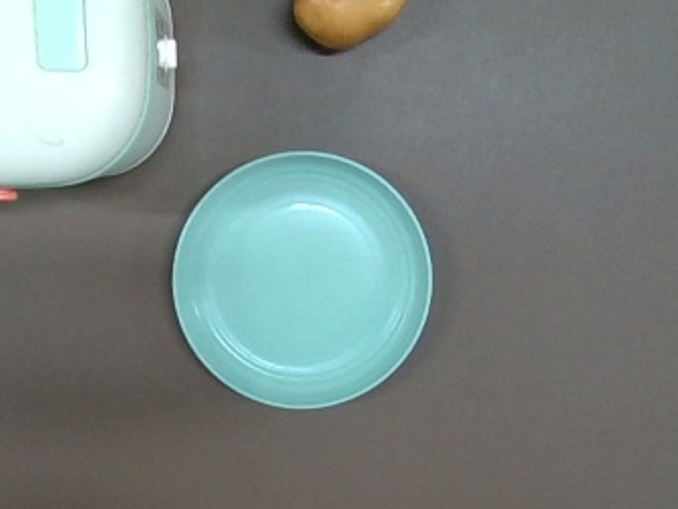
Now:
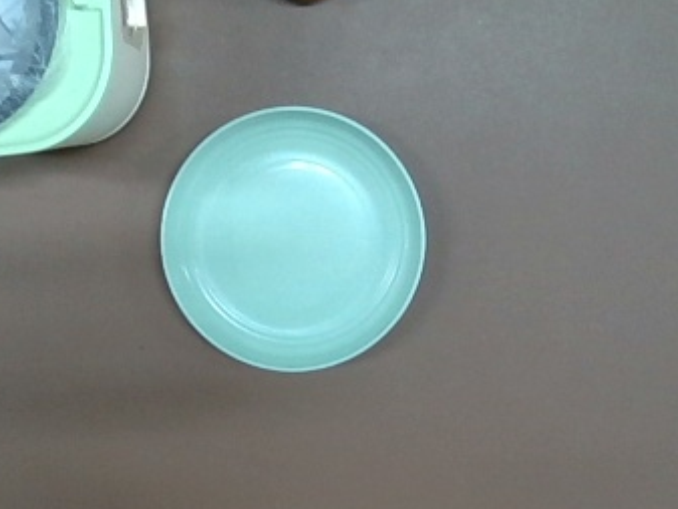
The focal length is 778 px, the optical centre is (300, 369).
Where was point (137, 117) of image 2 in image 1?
[157, 153]
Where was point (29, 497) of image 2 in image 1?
out of view
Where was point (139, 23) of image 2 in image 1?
[170, 64]
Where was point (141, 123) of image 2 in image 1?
[160, 158]
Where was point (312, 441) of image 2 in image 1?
[309, 477]
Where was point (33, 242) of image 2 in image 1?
[44, 267]
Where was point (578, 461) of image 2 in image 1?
[567, 507]
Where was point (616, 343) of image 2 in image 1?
[609, 394]
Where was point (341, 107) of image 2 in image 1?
[356, 154]
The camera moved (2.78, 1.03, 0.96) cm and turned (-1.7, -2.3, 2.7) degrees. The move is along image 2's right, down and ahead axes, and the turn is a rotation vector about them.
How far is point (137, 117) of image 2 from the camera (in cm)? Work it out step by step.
In image 1: (157, 153)
Lens distortion: small
Without the rotation = (157, 153) rotated by (1.7, 2.3, -2.7) degrees = (177, 136)
Shift in x = 177 − 137 = 40 px
Pixels from centre = 177 − 300 = -123 px
Depth = (focal length × move right − pixels from centre × move ahead) ÷ shift = (778 × 2.78 − (-123) × 0.96) ÷ 40 = (2162.84 − (-118.08)) ÷ 40 = 2280.92 ÷ 40 = 57.0 cm
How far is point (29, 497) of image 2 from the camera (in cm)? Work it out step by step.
In image 1: out of view, so can't triangulate
Depth ≈ 66.5 cm
